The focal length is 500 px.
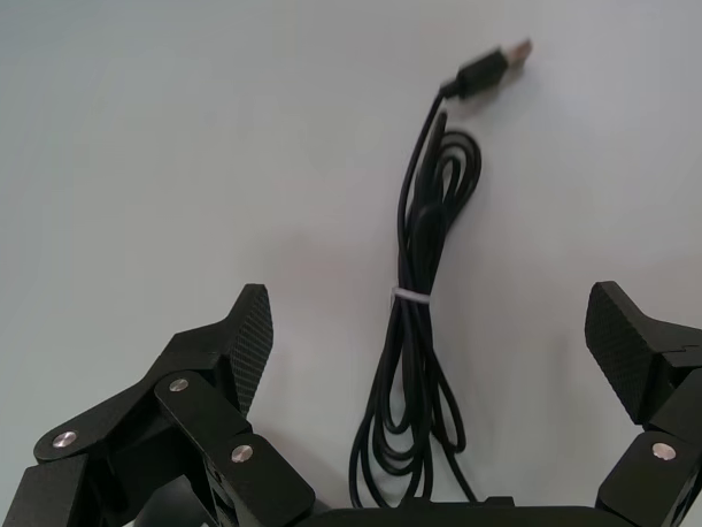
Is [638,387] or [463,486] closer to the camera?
[638,387]

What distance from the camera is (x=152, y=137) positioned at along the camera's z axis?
21.8cm

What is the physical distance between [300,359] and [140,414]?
0.090 metres

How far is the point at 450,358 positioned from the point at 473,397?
0.052 feet

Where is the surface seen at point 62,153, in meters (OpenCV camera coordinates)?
(-0.125, -0.048, 0.229)

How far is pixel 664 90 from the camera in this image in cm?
16.6

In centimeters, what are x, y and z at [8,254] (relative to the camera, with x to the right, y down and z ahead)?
(-15.0, -0.4, 23.1)

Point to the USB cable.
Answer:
(417, 249)

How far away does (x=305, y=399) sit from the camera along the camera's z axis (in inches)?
7.49

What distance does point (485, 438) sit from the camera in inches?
6.77

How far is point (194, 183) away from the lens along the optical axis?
21.1 cm

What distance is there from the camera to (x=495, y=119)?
18.0 cm

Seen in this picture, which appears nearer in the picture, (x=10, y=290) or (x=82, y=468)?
(x=82, y=468)

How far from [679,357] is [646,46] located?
0.394 ft

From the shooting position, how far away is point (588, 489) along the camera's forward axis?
16.1 centimetres

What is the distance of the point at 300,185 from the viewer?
0.199 meters

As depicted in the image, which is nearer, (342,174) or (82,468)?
(82,468)

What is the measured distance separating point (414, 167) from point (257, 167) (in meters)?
0.065
